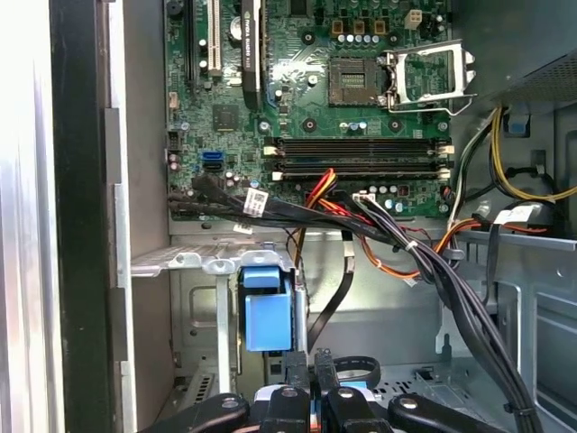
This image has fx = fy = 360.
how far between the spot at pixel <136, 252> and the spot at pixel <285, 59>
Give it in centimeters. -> 19.9
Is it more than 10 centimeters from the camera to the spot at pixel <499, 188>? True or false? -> True.
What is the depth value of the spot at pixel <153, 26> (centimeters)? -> 27.2
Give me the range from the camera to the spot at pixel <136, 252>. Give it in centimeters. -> 22.7
